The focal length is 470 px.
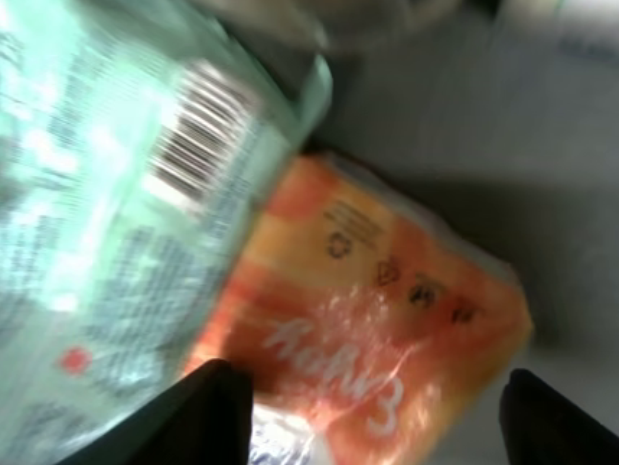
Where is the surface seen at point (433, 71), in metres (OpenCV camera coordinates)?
(0.027, -0.035, 0.099)

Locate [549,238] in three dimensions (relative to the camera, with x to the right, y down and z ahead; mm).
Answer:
(54, 2, 100)

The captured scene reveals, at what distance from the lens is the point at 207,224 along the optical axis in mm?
101

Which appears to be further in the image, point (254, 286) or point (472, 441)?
point (472, 441)

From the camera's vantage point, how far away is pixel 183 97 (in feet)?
0.318

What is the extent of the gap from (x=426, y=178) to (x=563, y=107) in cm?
3.3

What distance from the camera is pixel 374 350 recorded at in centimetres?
9.1

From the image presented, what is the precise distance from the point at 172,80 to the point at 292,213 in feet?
0.116

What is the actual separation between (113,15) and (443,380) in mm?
97

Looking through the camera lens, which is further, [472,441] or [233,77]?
[472,441]

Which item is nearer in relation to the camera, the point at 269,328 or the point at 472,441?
the point at 269,328

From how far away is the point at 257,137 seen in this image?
0.313 feet

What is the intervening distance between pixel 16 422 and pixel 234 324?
5.9 centimetres

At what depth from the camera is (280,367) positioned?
0.314ft

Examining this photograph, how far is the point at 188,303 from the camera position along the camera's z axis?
0.106 meters

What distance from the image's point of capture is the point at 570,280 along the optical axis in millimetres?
101

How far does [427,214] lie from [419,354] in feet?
0.099

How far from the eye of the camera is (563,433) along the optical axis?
6.4 cm

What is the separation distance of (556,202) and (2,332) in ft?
0.422

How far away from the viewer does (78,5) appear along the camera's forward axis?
0.320 ft

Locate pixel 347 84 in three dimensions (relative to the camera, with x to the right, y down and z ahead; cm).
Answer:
(0.9, -3.3, 10.5)
